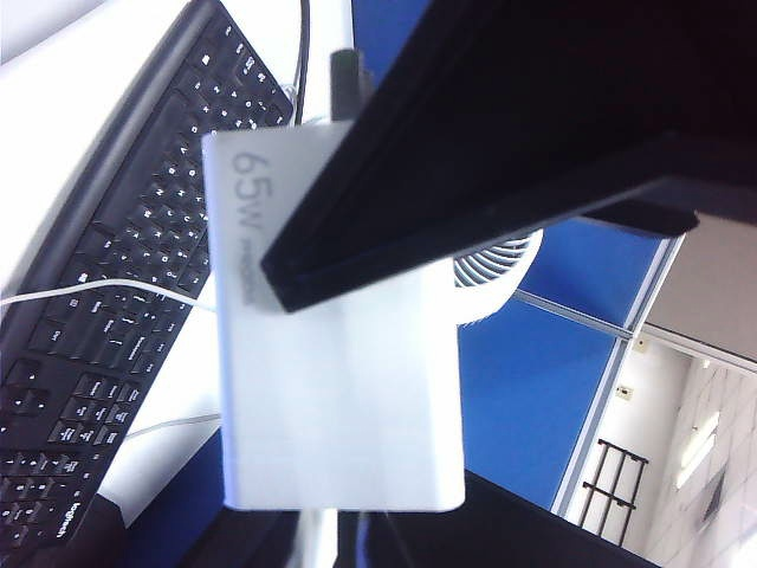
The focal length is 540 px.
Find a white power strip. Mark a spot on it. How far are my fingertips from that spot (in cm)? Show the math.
Where the fingertips would meet: pixel (335, 492), depth ≈ 9.6 cm
White power strip: pixel (340, 389), depth ≈ 9.3 cm
Ahead = object depth - fingertip depth = 9.3 - 9.6 = -0.3 cm
Right of the fingertips ≈ 0.1 cm
Down from the fingertips ≈ -1.9 cm
Straight-line distance = sqrt(ahead^2 + right^2 + down^2) = sqrt((-0.3)^2 + 0.1^2 + (-1.9)^2) = 1.9 cm
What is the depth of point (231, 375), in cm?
9.6
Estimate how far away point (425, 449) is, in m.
0.092
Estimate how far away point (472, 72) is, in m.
0.078
